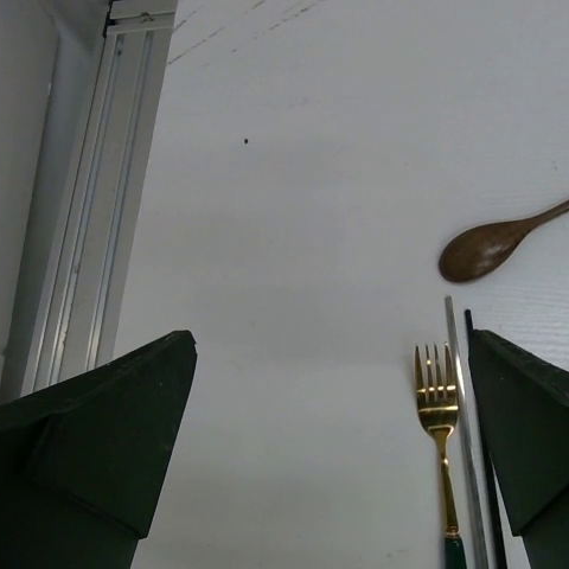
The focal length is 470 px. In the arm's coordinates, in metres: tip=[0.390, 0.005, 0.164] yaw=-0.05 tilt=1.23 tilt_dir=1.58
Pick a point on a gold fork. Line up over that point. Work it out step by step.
Gold fork: pixel (435, 394)
Spot straight below the gripper: (373, 394)
Gap right in the picture ≈ 0.039 m
Gap up in the picture ≈ -0.001 m
Picture right, in the arm's axes = (cos(yaw), sin(yaw)) = (cos(-0.05), sin(-0.05)) = (0.999, -0.050)
Picture up, in the arm's axes = (-sin(yaw), cos(yaw)) = (0.050, 0.999)
Move = gap right × picture right + gap up × picture up = 0.039 × (0.999, -0.050) + (-0.001) × (0.050, 0.999) = (0.039, -0.003) m
New position = tip + move = (0.390, 0.005) + (0.039, -0.003) = (0.429, 0.002) m
Distance to move = √(0.039² + (-0.003)²) = 0.039 m
Already lined up (within 0.02 m)? 0.039 ≥ 0.02, so no
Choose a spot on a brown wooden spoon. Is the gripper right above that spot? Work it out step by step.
Brown wooden spoon: pixel (480, 249)
Spot straight below the gripper: (373, 394)
Gap right in the picture ≈ 0.073 m
Gap up in the picture ≈ 0.088 m
Picture right, in the arm's axes = (cos(yaw), sin(yaw)) = (cos(-0.05), sin(-0.05)) = (0.999, -0.050)
Picture up, in the arm's axes = (-sin(yaw), cos(yaw)) = (0.050, 0.999)
Move = gap right × picture right + gap up × picture up = 0.073 × (0.999, -0.050) + 0.088 × (0.050, 0.999) = (0.077, 0.084) m
New position = tip + move = (0.390, 0.005) + (0.077, 0.084) = (0.467, 0.089) m
Distance to move = √(0.077² + 0.084²) = 0.114 m
Lined up (within 0.02 m)? 0.114 ≥ 0.02, so no
